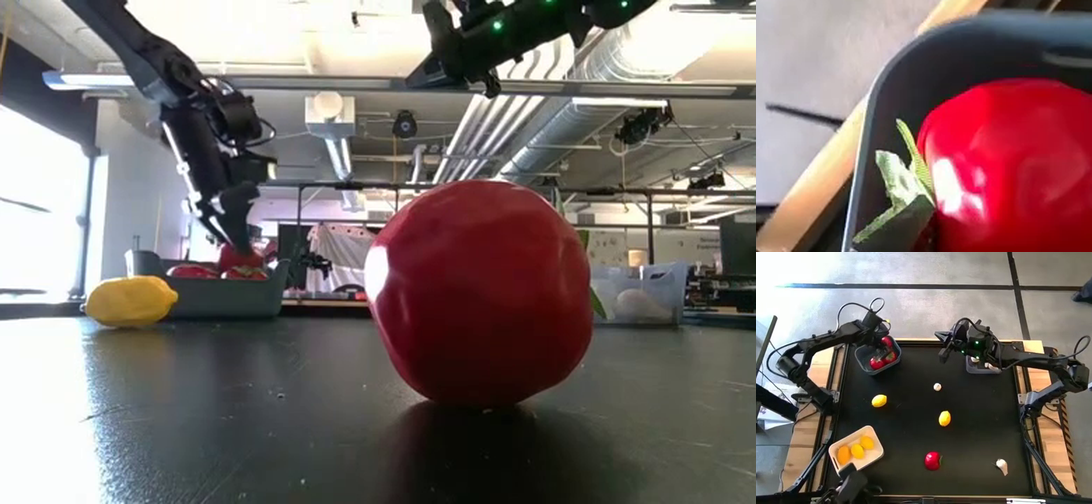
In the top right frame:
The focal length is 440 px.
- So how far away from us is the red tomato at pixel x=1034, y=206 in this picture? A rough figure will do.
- Depth: 8 cm.
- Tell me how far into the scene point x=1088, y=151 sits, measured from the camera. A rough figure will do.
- Roughly 9 cm from the viewpoint.
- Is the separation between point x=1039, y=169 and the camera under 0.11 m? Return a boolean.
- True
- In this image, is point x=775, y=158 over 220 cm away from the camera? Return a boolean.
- False
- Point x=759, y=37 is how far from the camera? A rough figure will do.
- It's about 128 cm away.
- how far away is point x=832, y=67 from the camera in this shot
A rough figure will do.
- Around 120 cm.
